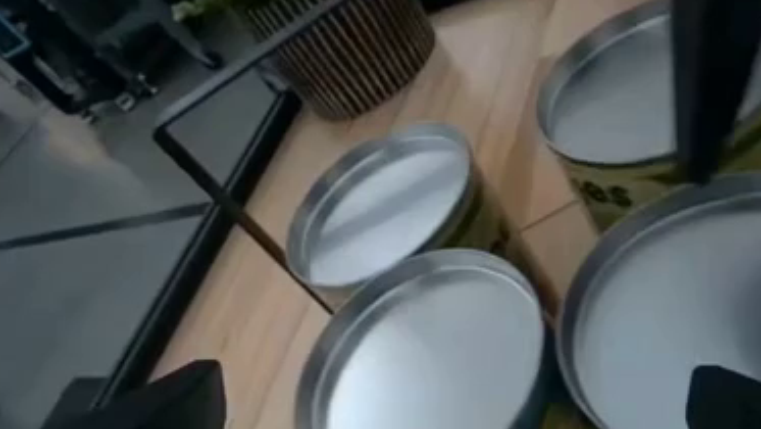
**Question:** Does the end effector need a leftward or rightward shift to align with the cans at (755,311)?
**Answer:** Right.

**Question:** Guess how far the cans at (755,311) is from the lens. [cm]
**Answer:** ~11.8 cm.

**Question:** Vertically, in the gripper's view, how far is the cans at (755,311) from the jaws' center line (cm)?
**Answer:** Up 1.1 cm.

